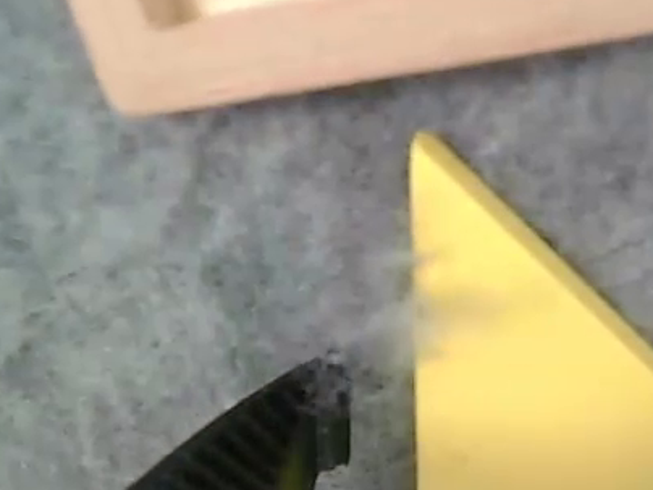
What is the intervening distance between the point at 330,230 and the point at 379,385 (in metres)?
0.028

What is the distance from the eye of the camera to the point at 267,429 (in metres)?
0.104

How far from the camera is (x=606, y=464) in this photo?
0.352 feet

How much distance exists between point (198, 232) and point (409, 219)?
0.108 feet

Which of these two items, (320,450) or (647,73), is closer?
(647,73)

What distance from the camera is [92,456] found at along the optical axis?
0.461 feet

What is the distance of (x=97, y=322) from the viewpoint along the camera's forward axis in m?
0.126

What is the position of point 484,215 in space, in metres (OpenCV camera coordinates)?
(0.021, -0.004, 0.096)

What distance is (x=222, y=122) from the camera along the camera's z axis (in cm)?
10.5

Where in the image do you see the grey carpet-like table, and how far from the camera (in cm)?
(58,275), 12.4 cm

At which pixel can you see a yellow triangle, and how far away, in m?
[542,469], 0.111 m

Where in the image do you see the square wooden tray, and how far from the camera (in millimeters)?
(511, 10), 83 millimeters

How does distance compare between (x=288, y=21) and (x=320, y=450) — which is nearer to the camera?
(x=288, y=21)

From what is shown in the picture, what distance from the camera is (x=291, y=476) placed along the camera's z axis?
0.101 metres

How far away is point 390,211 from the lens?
10.5cm

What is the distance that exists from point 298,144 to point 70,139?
0.035 m

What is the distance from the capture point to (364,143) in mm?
101

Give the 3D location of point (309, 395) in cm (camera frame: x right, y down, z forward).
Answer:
(-0.3, 2.3, 11.2)

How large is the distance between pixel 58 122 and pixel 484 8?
64 mm

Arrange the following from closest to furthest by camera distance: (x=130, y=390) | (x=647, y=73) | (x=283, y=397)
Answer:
(x=647, y=73), (x=283, y=397), (x=130, y=390)
